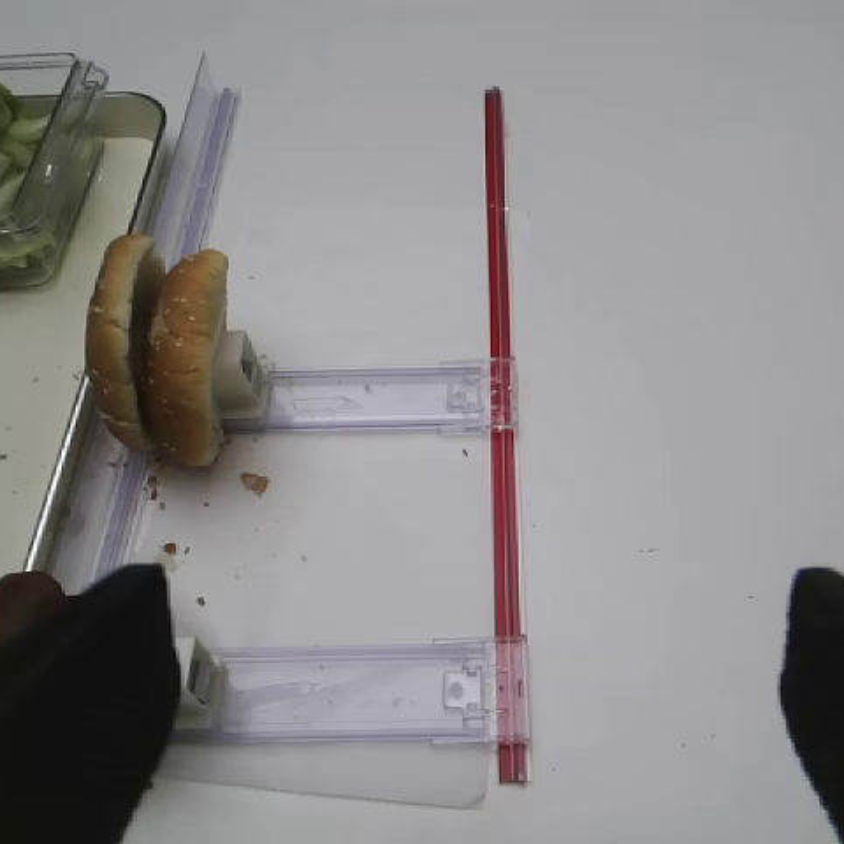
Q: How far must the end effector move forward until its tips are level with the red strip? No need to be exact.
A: About 9 in.
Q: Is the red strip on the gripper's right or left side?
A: Right.
